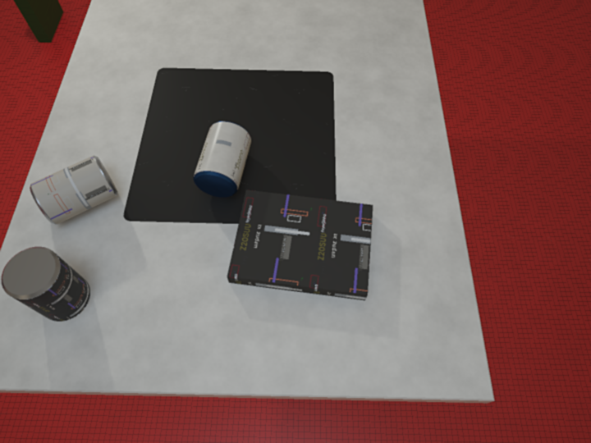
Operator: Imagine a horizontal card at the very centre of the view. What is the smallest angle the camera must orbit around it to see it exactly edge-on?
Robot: 62°
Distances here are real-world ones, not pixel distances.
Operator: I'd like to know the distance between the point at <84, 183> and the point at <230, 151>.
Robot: 230 millimeters
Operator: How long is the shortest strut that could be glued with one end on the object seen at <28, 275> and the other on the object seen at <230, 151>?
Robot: 222 millimeters
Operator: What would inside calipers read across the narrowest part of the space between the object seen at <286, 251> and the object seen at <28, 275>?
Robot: 208 millimeters
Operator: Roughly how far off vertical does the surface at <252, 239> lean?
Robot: 90°
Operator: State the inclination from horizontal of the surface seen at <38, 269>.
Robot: 0°
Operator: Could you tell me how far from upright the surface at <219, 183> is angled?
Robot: 0°
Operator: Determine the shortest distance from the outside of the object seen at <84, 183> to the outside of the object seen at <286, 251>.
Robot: 208 millimeters
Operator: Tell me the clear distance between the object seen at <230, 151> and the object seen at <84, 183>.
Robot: 126 millimeters
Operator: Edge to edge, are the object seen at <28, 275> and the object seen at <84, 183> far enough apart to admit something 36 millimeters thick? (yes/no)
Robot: Yes
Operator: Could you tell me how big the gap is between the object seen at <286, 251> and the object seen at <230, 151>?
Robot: 13 millimeters
